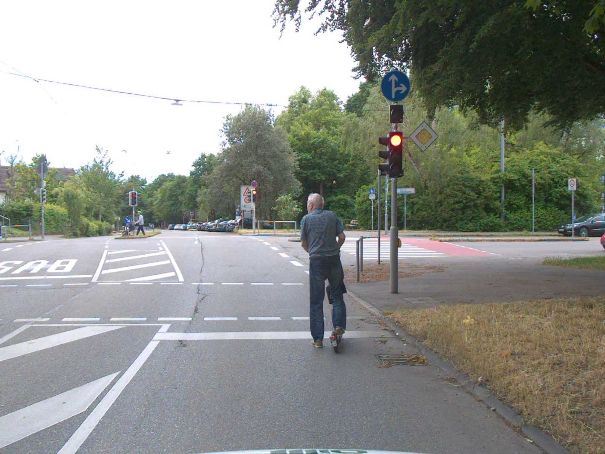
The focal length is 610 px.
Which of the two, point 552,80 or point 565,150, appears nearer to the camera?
point 552,80

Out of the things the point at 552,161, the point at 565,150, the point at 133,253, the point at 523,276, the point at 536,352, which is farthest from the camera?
the point at 565,150

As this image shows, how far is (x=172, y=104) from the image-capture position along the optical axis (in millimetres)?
27327

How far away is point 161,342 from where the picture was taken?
7563mm

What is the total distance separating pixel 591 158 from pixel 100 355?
178ft

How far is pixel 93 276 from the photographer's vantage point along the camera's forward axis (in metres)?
15.5

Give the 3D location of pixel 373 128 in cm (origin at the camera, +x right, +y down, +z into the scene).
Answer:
(529, -700, 4583)

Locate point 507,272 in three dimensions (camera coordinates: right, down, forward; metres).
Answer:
(5.27, 1.11, 15.88)

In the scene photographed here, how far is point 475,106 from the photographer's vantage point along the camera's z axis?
2065 centimetres

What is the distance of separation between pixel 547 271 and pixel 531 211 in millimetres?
29982

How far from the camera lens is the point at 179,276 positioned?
15516 millimetres

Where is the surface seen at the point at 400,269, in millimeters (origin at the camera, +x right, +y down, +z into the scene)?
(2835, 1163, 17796)

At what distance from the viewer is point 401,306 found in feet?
34.6

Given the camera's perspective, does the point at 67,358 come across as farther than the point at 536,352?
Yes

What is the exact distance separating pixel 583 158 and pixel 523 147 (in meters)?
4.80

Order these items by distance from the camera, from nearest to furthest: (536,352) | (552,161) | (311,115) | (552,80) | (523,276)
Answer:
(536,352)
(523,276)
(552,80)
(552,161)
(311,115)

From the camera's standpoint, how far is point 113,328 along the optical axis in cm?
854

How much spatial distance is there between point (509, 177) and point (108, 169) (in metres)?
38.5

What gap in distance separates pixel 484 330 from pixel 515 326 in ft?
1.28

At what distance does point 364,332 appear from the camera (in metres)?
8.47

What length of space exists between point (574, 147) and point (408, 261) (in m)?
33.9

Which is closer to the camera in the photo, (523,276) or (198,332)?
(198,332)

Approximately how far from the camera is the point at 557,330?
6.71 metres
